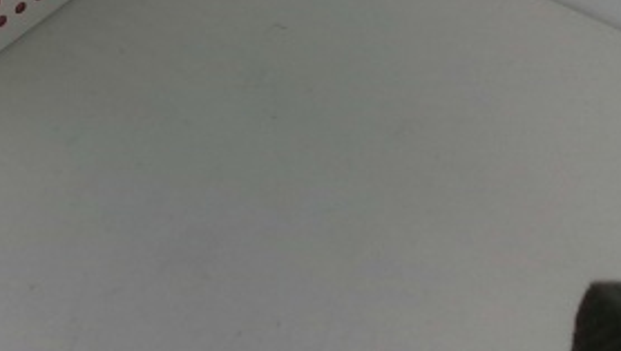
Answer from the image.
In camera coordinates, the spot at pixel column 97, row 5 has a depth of 65.1 cm.
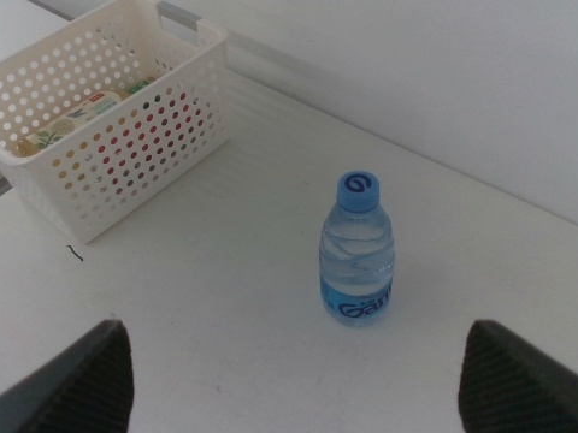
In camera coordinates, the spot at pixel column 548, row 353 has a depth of 50.1 cm.
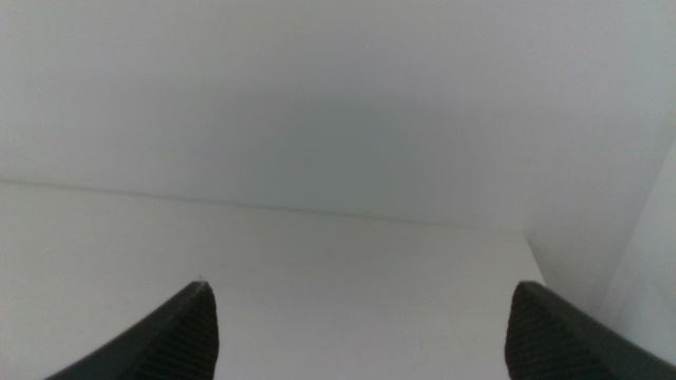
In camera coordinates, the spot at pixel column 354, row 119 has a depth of 61.8 cm.
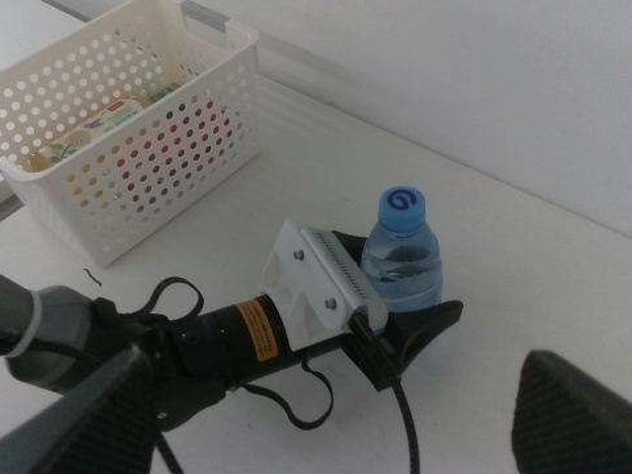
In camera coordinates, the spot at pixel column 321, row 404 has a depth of 49.9 cm.
